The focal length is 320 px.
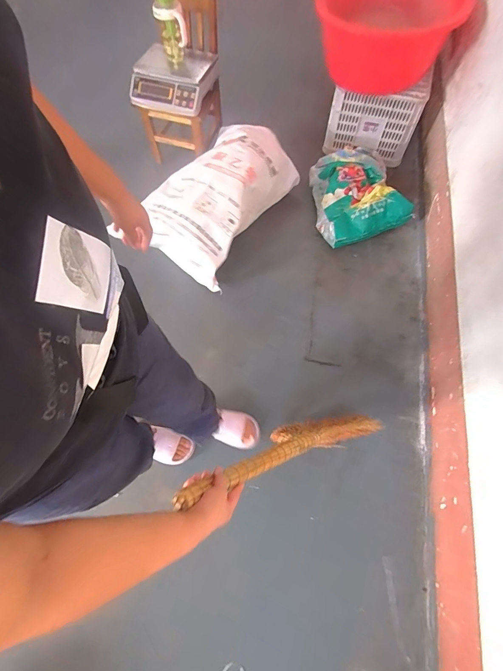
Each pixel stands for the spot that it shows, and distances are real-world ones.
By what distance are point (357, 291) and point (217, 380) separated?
72.8cm

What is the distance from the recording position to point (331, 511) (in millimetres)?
1058

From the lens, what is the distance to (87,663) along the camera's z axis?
94.7cm

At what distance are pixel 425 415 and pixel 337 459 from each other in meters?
0.365

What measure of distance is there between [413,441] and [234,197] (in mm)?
1136

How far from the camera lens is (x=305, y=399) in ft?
3.823

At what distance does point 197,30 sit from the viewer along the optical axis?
4.682ft

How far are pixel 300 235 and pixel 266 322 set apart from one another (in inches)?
19.86

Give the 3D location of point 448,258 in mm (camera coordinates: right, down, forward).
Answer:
(793, -311, 1286)

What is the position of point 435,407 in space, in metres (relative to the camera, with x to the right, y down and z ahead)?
(0.629, 0.246, 1.093)

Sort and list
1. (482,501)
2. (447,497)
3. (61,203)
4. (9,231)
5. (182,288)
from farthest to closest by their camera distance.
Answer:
1. (182,288)
2. (447,497)
3. (482,501)
4. (61,203)
5. (9,231)

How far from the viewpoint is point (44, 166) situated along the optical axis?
0.194m

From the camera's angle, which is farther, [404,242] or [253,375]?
[404,242]

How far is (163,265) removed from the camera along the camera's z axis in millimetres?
1377

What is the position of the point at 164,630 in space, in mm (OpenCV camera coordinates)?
(-270, 915, 992)

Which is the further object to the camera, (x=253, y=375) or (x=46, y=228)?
(x=253, y=375)

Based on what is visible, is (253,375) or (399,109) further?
(399,109)

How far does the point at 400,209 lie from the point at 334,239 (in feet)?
1.033

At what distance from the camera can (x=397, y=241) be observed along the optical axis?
154.0cm

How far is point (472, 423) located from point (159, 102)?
168.9 centimetres

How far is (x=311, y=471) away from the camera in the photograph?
3.652 feet

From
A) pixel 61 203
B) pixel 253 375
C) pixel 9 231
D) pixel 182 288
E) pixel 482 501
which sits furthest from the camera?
pixel 182 288

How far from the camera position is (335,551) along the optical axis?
1009mm
